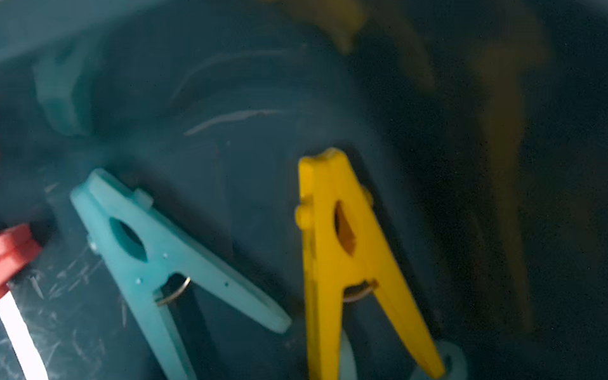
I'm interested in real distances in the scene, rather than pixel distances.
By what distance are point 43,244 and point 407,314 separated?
3.49 inches

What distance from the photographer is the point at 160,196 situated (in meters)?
0.10

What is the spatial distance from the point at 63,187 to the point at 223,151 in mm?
39

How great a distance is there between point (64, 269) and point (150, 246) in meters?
0.02

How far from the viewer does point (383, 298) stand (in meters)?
0.11

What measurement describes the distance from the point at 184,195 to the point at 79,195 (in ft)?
0.08

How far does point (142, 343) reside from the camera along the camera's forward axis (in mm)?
99

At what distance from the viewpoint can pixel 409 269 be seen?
11.6 cm

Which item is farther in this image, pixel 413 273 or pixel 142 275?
pixel 413 273

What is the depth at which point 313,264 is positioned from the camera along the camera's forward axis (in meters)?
0.10

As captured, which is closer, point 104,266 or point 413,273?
point 104,266

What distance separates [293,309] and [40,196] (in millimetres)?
67

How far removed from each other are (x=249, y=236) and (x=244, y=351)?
0.03 meters

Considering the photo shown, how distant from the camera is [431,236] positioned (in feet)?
0.38

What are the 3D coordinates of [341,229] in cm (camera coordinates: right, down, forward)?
(0.8, 0.9, 10.5)

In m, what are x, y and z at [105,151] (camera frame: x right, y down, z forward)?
(-0.047, -0.008, 0.093)

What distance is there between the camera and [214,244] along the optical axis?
0.336 ft

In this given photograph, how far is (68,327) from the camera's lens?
0.09 m

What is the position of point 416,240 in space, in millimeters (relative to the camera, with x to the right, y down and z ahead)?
(26, 11, 115)

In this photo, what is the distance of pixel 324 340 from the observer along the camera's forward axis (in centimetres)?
10.4
